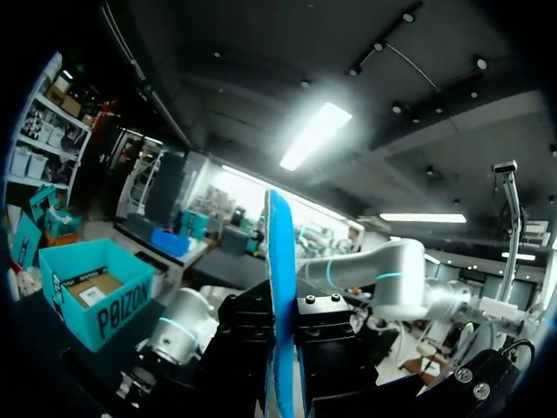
viewer distance to the spot at pixel (432, 203)	3.00 meters
the spot at pixel (432, 203)–the spot at pixel (230, 97) distance	4.67 meters
true distance the spot at pixel (171, 236) to the spot at pixel (261, 184)	4.20 meters
